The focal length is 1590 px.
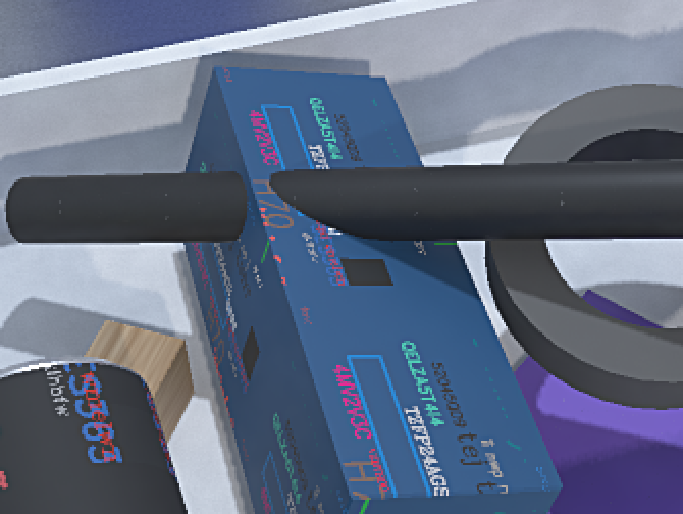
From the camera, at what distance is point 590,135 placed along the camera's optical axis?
0.548m

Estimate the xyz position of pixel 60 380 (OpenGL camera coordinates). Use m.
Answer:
(-0.081, -0.036, -0.461)

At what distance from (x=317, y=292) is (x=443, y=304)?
0.043m

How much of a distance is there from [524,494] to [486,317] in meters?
0.071

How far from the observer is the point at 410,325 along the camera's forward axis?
51.0cm

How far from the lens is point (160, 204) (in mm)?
556

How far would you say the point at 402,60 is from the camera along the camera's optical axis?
0.643m

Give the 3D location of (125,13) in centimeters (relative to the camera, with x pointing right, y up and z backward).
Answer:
(-24.5, 27.6, -179.4)

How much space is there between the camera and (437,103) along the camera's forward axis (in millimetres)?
665

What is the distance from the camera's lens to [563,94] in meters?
0.681

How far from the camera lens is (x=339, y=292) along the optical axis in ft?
1.681

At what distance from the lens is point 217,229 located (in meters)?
0.551

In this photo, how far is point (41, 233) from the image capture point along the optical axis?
22.79 inches

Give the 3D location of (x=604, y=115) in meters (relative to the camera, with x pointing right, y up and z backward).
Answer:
(0.092, 0.049, -0.551)
